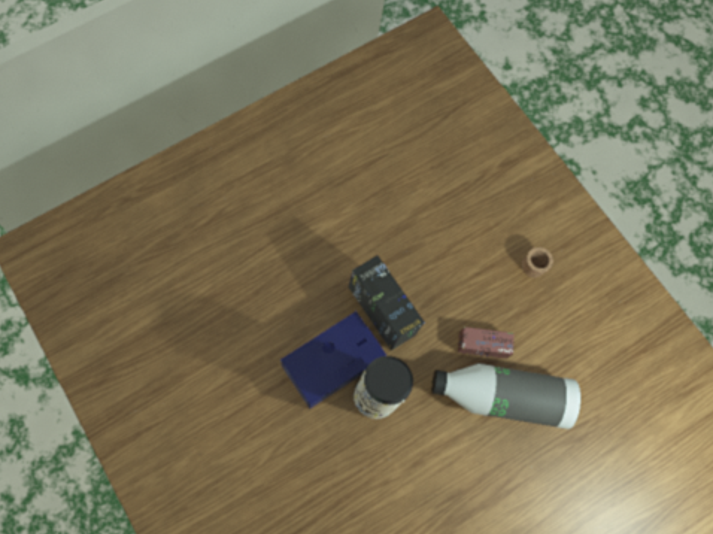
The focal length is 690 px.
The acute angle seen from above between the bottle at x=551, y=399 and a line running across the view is 8°.
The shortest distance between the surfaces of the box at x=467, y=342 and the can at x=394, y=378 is 94 mm.
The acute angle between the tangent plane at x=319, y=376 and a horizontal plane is 0°.
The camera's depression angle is 70°.
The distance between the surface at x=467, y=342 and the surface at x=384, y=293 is 126 mm.
